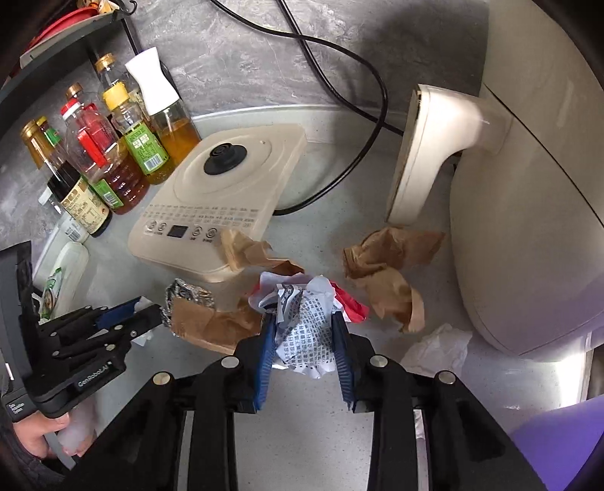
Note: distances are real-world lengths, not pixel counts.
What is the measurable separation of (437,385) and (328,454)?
105mm

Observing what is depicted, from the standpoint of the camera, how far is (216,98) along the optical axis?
272mm

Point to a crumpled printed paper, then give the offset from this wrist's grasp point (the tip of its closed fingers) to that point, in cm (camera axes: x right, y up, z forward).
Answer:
(306, 324), offset (0.1, 0.5, -2.0)

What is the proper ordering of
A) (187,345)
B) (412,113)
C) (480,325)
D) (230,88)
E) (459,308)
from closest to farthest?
(412,113), (480,325), (459,308), (187,345), (230,88)

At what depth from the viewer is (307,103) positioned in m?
0.250

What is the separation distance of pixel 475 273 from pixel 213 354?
7.82 inches

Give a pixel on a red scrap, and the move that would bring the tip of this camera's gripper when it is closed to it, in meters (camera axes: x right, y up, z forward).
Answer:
[351,306], offset (0.028, 0.008, 0.005)

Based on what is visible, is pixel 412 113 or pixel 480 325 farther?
pixel 480 325

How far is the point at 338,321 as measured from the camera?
4.30 inches

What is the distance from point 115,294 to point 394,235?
301mm

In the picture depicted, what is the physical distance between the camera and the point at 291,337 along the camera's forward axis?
10.7cm

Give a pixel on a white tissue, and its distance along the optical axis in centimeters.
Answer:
[438,347], 12.4 centimeters

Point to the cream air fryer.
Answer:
(528, 211)

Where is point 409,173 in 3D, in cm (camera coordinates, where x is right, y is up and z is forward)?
(6.6, 5.3, 12.5)

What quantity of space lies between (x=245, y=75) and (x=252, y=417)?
1.218 ft

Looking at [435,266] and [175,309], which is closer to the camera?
[175,309]

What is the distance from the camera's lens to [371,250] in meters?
0.154

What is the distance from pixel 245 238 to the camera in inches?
6.44

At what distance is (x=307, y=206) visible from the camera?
0.726ft

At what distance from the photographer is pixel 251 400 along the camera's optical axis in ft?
0.210

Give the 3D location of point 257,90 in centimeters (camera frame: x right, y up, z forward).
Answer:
(-6.1, 22.9, 24.9)
